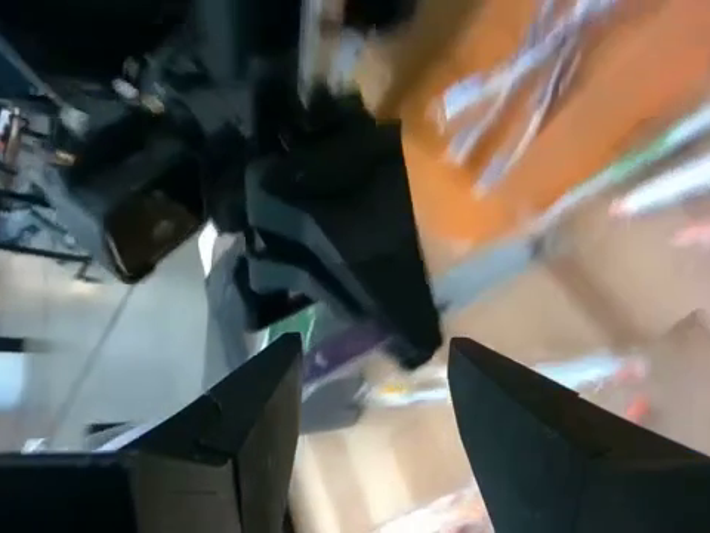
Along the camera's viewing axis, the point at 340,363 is 0.152 meters out.
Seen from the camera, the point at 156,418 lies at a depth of 2.688 meters.
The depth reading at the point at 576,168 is 0.296 meters.
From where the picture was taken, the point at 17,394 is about 4.744 meters away.
